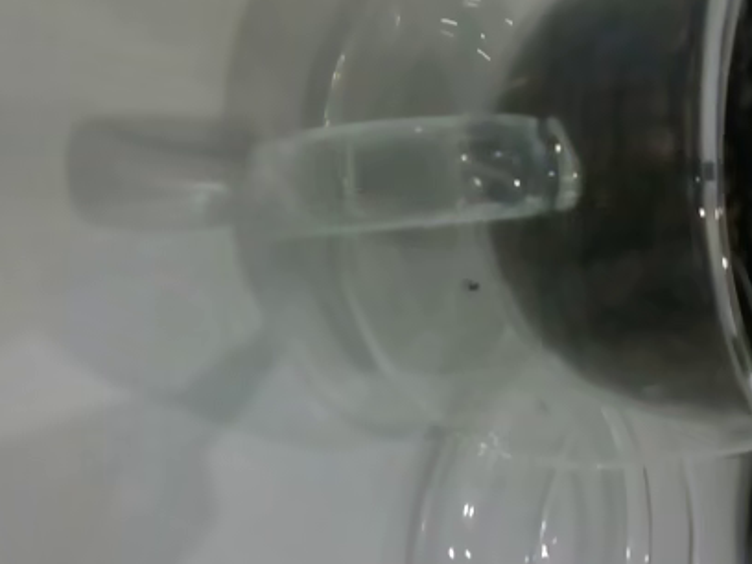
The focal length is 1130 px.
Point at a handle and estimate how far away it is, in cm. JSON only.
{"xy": [434, 170], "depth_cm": 13.7}
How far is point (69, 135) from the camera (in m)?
0.163
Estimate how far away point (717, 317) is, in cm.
15.5
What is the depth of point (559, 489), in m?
0.269
